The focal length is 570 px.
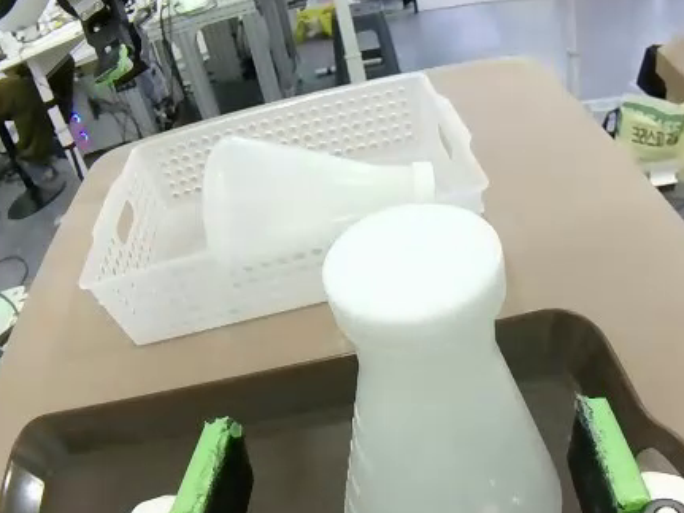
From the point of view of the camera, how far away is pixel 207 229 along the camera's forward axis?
0.404 metres

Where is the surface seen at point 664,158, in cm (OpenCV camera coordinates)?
(103.9, -33.6, 165.6)

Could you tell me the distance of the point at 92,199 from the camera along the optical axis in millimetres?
647

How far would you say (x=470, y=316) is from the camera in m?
0.143

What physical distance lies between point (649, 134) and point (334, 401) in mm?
1664

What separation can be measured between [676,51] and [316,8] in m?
2.454

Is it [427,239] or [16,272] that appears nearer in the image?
[427,239]

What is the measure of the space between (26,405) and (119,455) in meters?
0.126

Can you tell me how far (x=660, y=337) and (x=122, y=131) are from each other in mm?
3164

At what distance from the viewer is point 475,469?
0.555 feet

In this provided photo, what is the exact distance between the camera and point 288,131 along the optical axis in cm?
53.0

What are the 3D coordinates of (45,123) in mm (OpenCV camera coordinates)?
(-1502, -681, 2598)

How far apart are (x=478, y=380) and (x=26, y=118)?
2946 millimetres

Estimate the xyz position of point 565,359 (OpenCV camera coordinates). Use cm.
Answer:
(12.9, 5.9, 31.3)

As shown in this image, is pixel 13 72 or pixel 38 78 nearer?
pixel 38 78

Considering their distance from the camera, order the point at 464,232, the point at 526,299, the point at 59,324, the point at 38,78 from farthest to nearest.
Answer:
the point at 38,78 > the point at 59,324 > the point at 526,299 > the point at 464,232

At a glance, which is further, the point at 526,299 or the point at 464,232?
the point at 526,299

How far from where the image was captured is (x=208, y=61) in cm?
273.5

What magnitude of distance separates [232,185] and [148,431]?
180mm

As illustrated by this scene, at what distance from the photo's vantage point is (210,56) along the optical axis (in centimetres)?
273.9

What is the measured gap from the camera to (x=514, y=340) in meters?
0.320

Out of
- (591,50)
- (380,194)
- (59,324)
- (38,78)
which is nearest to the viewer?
(380,194)

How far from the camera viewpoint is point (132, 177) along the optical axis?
501 mm
